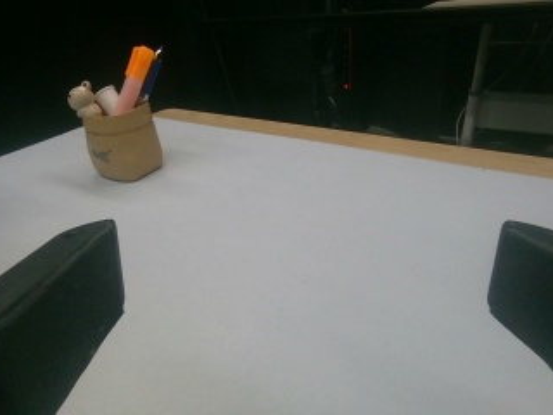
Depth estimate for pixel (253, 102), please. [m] about 1.745 meters
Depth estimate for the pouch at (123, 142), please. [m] about 0.397 meters
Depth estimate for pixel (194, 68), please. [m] about 1.391 meters
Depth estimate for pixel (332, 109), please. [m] about 2.003 meters
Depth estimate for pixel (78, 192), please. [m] about 0.408 meters
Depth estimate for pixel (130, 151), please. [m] about 0.405 meters
